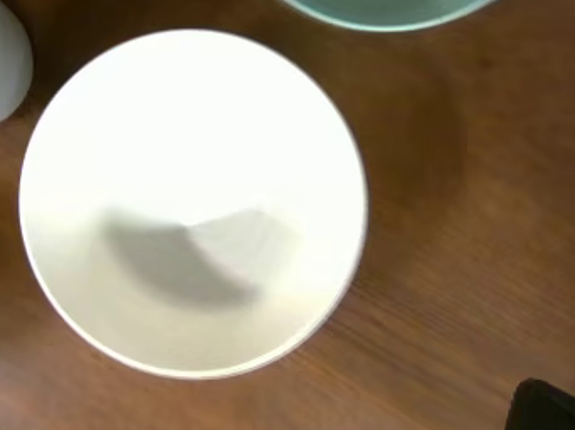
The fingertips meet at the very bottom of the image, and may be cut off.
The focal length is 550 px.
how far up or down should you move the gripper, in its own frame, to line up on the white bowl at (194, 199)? down: 2.3 centimetres
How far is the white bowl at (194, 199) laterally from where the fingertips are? left: 2.5 centimetres
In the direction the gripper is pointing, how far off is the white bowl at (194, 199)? 14.3 centimetres
